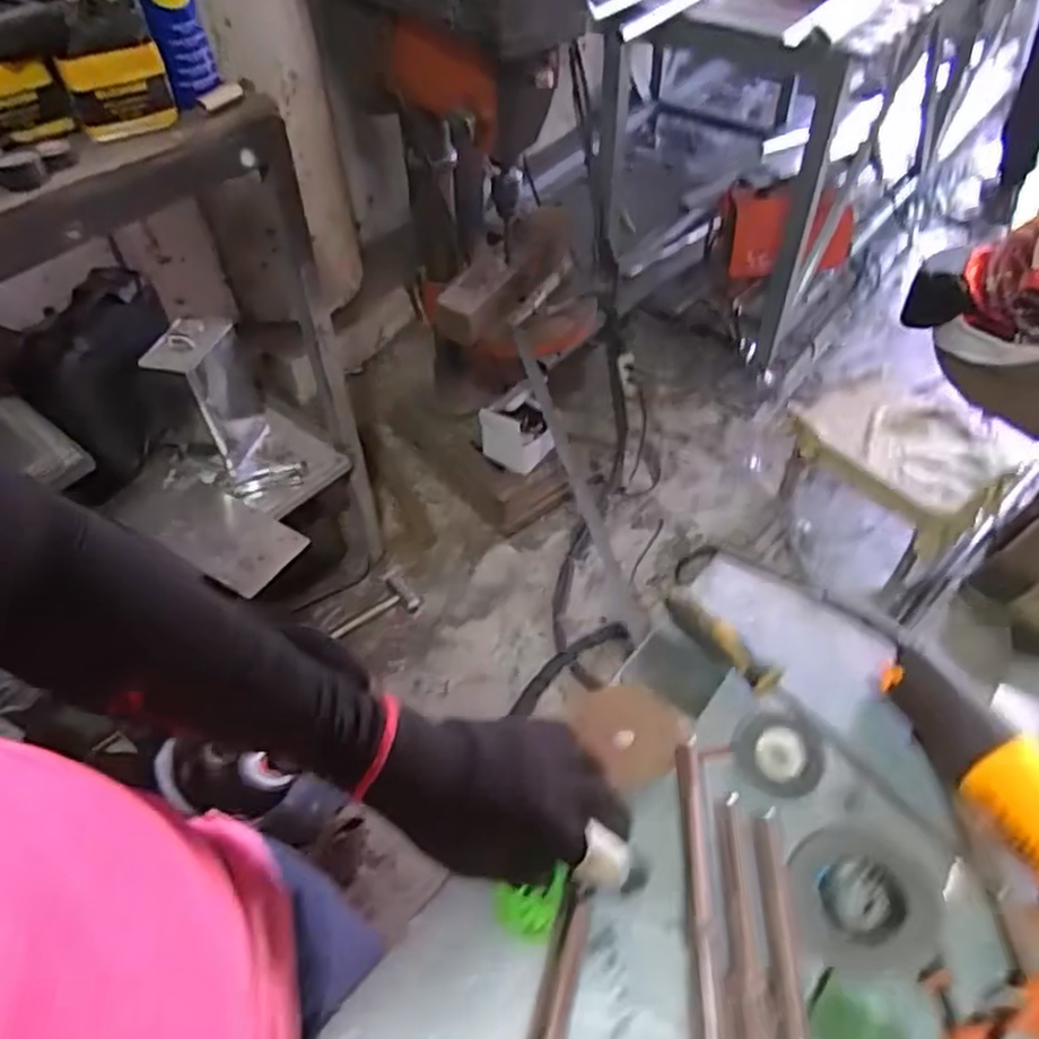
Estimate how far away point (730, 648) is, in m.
0.621
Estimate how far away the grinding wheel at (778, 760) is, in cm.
58.7
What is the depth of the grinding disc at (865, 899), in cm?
51.0
